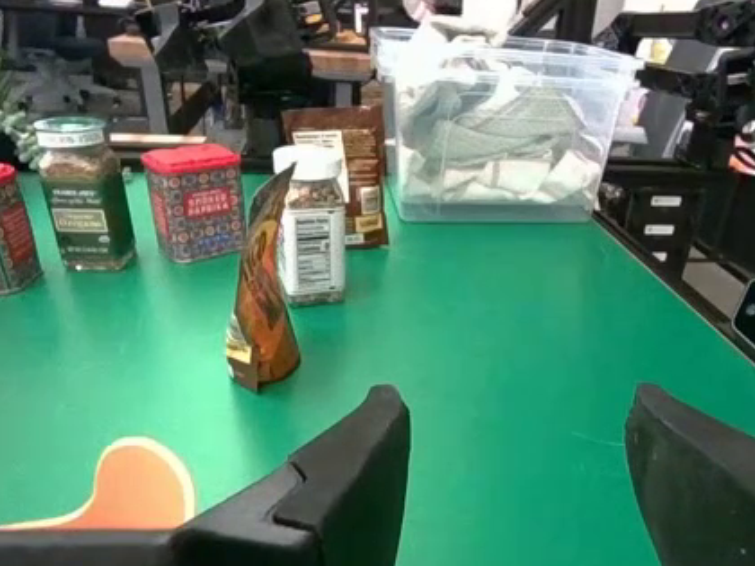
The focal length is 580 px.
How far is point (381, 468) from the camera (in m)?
0.079
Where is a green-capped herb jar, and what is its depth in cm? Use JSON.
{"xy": [79, 166], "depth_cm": 41.4}
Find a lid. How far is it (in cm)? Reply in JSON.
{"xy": [319, 162], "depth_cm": 38.6}
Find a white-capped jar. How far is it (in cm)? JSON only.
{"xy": [310, 243], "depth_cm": 40.6}
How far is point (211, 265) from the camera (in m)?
0.480
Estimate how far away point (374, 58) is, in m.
0.607
